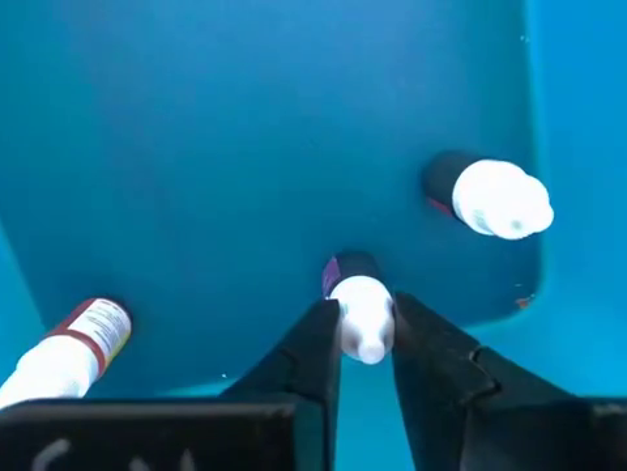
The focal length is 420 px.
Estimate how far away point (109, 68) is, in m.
0.12
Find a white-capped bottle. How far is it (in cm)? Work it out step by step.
Pixel: (67, 360)
Endpoints: (42, 340), (88, 386)
Apparent size = sqrt((88 - 42)**2 + (386 - 340)**2) = 65 px
True size ~ 1.7 cm
Distance = focal length * true size / apparent size = 420 * 1.7 / 65 = 11.0 cm
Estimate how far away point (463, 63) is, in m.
0.12
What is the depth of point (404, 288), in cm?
13.9
